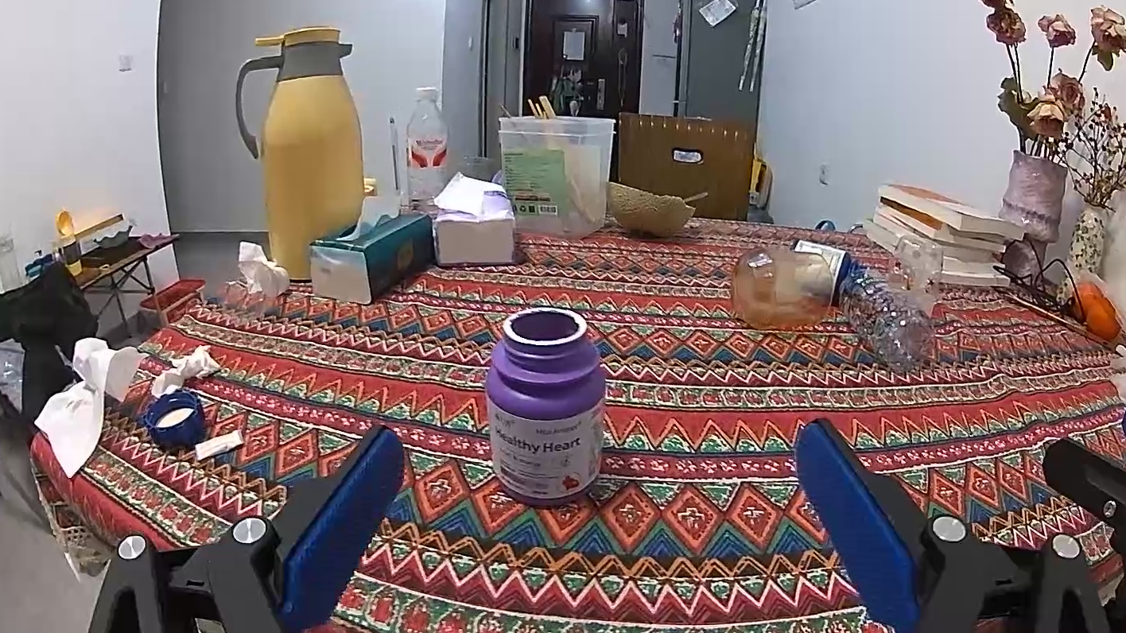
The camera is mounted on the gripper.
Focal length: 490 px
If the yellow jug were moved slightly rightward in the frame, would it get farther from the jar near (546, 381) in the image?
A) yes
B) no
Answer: B
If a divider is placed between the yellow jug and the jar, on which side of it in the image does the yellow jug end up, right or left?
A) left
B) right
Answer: A
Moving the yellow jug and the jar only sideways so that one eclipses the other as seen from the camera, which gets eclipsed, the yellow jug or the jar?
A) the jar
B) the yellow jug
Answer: B
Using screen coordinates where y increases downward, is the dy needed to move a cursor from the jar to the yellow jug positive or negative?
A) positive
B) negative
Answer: B
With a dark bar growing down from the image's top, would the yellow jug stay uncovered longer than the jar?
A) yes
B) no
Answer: B
